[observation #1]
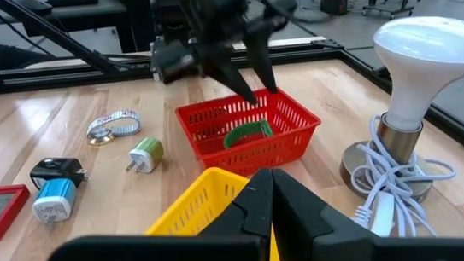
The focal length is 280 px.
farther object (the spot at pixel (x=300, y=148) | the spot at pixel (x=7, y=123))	spot at pixel (x=7, y=123)
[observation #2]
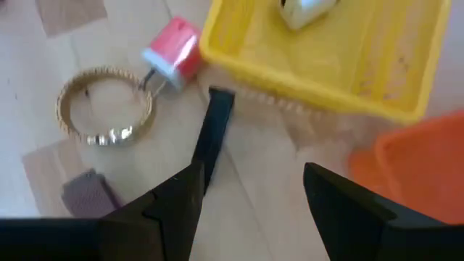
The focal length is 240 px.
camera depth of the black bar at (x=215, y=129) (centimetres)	13.8
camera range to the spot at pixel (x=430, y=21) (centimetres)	12.1
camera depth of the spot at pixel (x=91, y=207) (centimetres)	14.0
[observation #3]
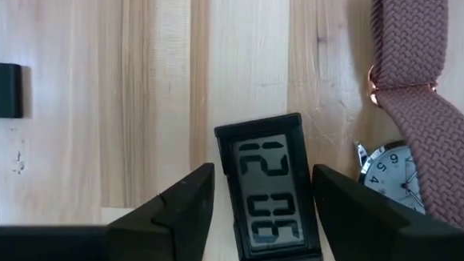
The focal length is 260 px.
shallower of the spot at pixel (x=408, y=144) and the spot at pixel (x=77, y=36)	spot at pixel (x=408, y=144)
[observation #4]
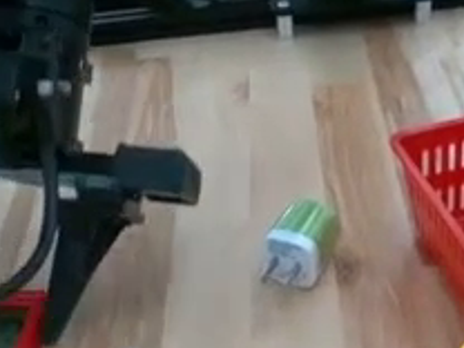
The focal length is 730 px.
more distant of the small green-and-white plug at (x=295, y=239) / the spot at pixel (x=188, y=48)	spot at pixel (x=188, y=48)
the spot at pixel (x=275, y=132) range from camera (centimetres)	48.6
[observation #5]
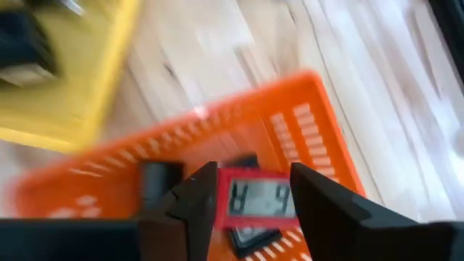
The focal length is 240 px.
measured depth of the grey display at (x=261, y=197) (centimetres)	14.6
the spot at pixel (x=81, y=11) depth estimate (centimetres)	14.7
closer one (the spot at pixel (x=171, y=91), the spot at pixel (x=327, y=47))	spot at pixel (x=171, y=91)
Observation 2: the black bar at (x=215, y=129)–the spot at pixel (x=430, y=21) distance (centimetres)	12.7
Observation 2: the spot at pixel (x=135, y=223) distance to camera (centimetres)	4.8
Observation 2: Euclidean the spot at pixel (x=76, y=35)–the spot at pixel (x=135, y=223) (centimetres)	17.8
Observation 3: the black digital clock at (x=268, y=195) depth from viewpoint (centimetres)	10.5
